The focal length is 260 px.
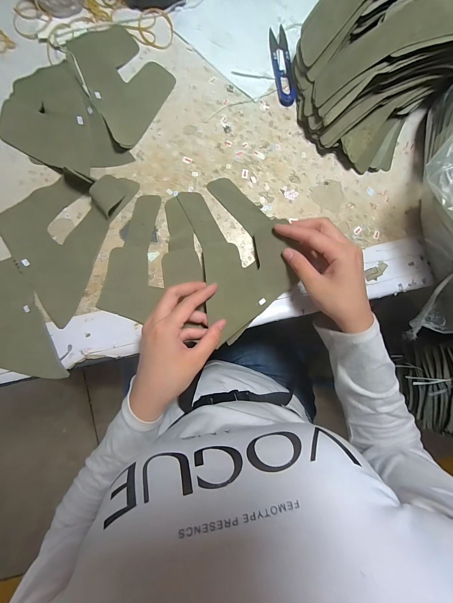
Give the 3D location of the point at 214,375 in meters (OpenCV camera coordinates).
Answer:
(-0.019, 0.118, 0.413)

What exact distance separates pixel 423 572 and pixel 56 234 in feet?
1.386

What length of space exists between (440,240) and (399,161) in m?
0.123

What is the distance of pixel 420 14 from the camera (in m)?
0.246

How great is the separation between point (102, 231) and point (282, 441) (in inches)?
11.66

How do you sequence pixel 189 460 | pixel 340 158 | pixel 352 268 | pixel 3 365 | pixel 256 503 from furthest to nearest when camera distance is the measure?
pixel 340 158 > pixel 3 365 > pixel 352 268 > pixel 189 460 > pixel 256 503

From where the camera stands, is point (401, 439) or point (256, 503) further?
point (401, 439)

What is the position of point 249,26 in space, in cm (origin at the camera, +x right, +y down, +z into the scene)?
(3.0, -35.3, 33.4)

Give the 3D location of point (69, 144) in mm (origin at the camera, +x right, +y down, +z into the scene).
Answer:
(-187, -188, 310)

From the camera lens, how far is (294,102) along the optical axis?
1.098ft

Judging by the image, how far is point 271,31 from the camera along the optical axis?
0.336 meters

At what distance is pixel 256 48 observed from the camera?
33.4 centimetres

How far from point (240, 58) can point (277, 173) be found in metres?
0.154

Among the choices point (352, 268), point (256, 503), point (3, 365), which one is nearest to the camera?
point (256, 503)

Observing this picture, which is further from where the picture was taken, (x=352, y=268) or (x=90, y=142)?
(x=90, y=142)

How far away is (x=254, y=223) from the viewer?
322 mm

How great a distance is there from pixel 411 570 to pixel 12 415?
1.490 meters

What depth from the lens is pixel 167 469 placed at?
0.210m

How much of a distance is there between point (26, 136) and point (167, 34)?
21.6cm

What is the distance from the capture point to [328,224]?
0.279 meters

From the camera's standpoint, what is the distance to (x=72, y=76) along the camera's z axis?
0.316 metres

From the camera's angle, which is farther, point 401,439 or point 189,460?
point 401,439

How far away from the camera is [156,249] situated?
317 millimetres
